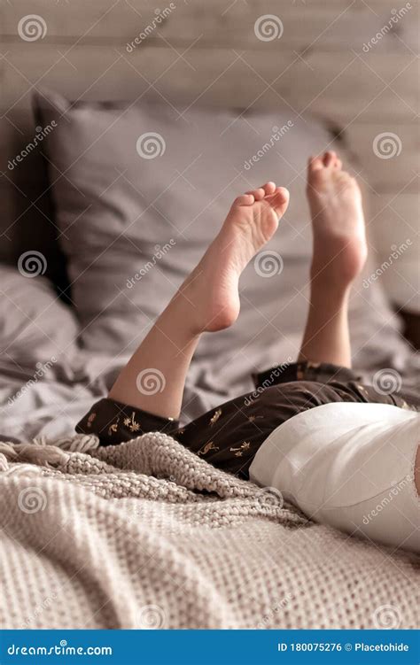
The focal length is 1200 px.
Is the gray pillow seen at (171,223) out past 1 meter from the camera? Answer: yep
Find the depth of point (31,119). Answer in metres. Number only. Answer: 2.00
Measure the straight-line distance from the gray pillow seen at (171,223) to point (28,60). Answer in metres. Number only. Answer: 0.41
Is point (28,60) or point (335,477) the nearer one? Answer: point (335,477)
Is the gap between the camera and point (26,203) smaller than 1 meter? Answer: nope
